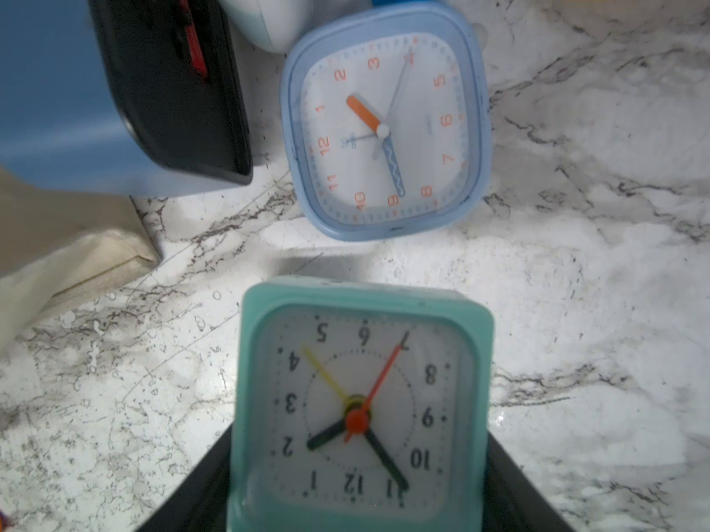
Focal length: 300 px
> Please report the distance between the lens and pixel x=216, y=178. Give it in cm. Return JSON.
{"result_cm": 12.6}
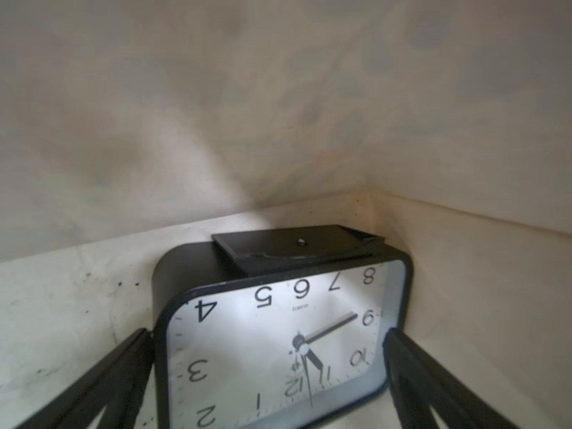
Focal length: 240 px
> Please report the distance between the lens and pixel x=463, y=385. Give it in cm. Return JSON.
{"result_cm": 6.9}
